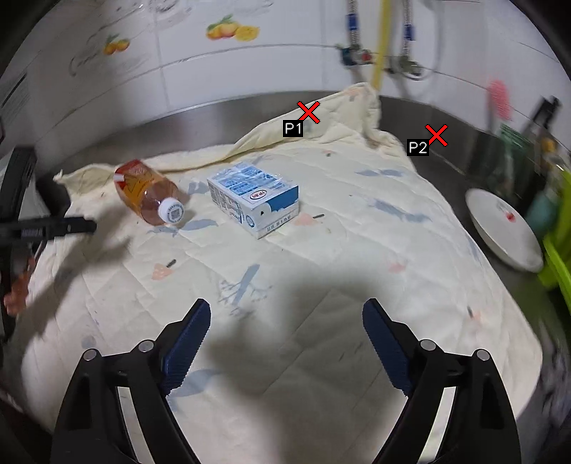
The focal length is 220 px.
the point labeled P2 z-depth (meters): 0.417
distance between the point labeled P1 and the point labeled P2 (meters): 0.354
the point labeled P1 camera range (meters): 0.365
